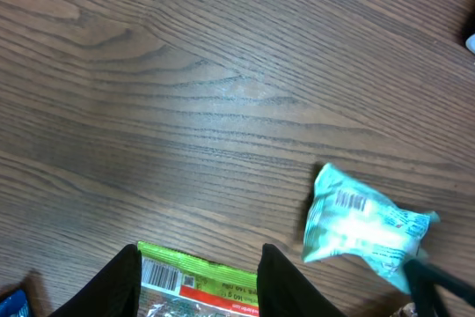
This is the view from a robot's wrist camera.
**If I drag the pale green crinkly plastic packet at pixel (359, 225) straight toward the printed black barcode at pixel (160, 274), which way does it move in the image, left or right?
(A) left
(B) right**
A

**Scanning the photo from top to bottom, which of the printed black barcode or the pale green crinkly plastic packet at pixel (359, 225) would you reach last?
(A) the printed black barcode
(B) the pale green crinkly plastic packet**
A

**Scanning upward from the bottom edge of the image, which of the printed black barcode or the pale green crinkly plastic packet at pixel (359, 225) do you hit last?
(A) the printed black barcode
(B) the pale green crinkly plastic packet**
B

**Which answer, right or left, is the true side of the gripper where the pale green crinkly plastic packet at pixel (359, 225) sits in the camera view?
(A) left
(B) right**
B

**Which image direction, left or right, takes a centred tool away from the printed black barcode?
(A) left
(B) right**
B

